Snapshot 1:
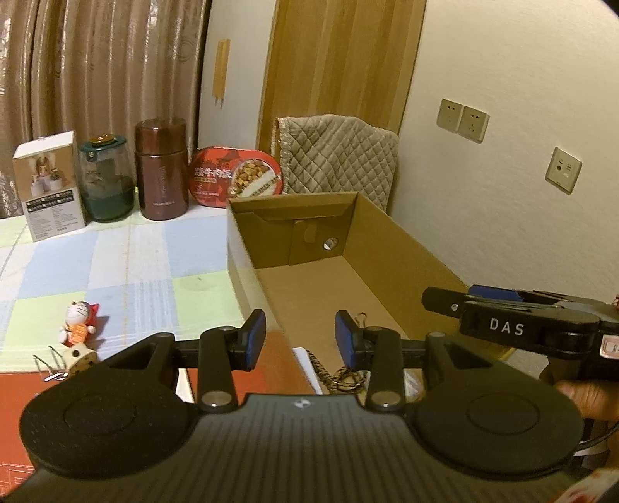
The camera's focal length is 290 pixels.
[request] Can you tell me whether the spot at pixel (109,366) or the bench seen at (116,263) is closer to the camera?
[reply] The spot at pixel (109,366).
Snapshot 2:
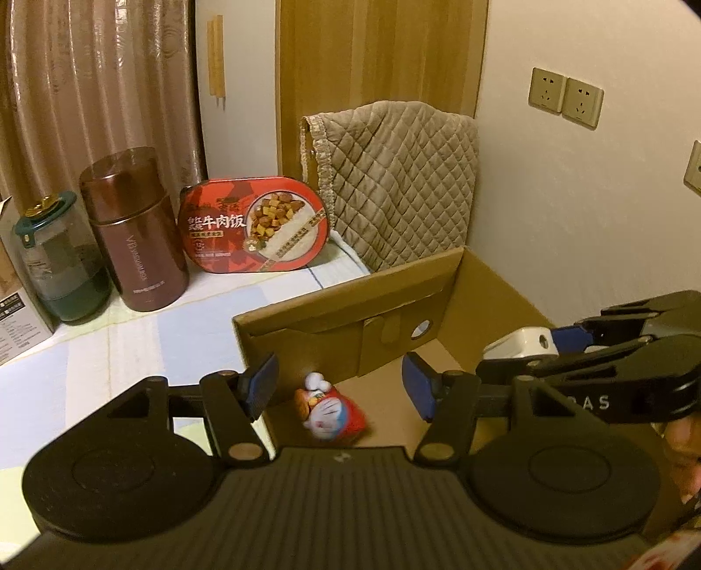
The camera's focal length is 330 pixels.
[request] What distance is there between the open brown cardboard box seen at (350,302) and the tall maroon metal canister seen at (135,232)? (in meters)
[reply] Approximately 0.266 metres.
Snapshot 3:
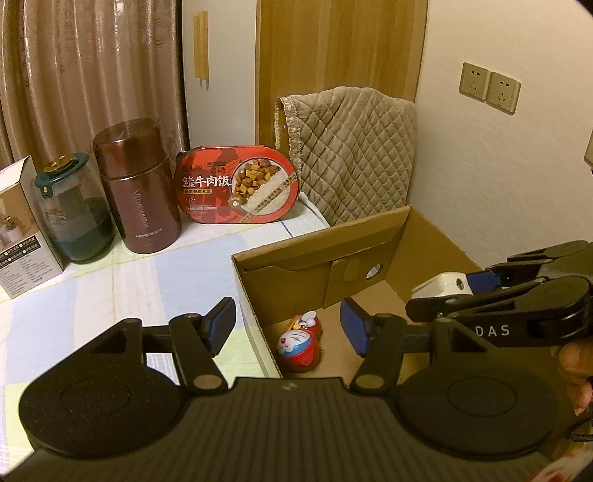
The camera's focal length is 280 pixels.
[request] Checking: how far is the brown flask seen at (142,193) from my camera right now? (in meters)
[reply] Approximately 0.352 metres.
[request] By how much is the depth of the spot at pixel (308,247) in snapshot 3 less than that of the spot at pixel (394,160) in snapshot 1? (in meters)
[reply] 0.591 metres.
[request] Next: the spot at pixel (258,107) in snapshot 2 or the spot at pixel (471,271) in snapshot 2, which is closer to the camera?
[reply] The spot at pixel (471,271) in snapshot 2.
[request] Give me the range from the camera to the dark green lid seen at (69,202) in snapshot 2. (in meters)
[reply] Approximately 0.296 metres.
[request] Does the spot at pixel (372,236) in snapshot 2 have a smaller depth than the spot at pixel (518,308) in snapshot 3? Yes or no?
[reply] No.
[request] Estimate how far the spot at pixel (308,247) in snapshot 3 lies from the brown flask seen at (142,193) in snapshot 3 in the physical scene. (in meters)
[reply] Approximately 0.254 metres.
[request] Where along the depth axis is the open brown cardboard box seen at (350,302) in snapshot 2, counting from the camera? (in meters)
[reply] Approximately 0.249 metres.
